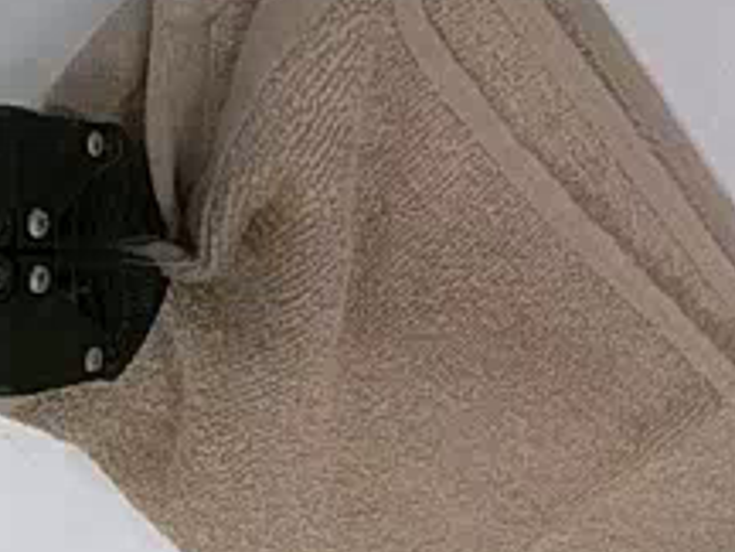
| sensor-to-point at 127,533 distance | 0.264 meters |
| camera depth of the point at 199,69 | 0.194 meters |
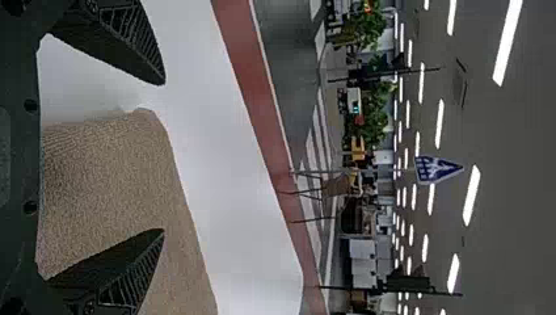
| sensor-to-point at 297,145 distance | 4.044 meters |
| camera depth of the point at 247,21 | 2.698 meters |
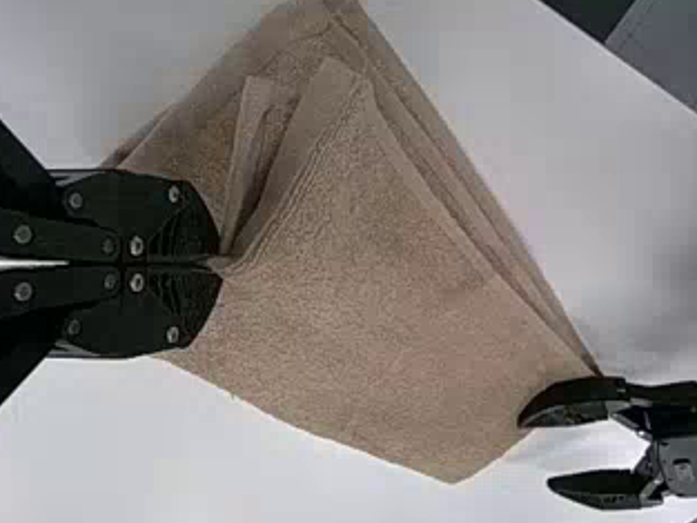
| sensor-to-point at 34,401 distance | 0.355 meters |
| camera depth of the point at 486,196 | 0.304 meters |
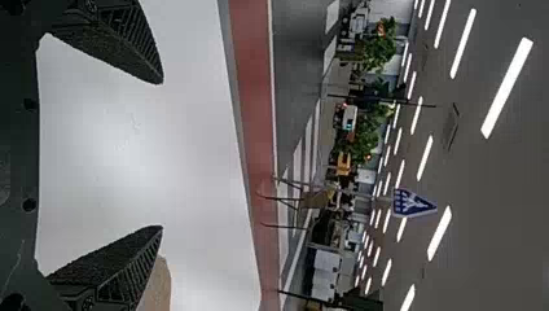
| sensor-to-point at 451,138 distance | 4.867 meters |
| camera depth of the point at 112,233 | 0.285 meters |
